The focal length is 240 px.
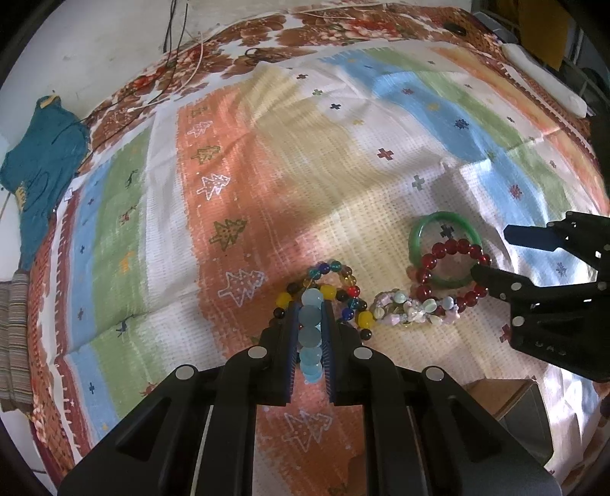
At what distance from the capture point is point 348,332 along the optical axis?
90mm

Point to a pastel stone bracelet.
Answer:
(411,308)

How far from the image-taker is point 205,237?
0.225 m

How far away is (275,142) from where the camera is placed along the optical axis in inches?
10.43

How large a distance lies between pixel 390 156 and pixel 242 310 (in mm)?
218

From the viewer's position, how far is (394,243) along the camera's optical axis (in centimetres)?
19.9

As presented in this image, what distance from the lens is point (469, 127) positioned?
23.5 cm

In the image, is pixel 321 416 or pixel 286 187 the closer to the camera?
pixel 321 416

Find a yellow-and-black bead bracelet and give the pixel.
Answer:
(363, 318)

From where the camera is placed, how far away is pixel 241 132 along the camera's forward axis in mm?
284

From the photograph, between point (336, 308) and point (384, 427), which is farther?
point (336, 308)

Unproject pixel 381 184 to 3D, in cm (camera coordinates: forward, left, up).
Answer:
(20.7, -6.8, 6.4)

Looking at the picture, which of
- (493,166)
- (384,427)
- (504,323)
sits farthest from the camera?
(493,166)

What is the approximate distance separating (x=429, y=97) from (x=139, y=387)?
1.782 feet

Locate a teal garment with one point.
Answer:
[42,160]

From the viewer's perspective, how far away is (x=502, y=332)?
0.145 m

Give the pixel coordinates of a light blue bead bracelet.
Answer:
[309, 331]

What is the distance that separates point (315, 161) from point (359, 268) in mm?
128

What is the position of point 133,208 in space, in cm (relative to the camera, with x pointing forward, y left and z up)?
(25.6, 24.6, 6.0)

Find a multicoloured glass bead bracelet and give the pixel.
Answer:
(336,267)

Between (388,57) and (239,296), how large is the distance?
545mm

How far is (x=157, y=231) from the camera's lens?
234 millimetres
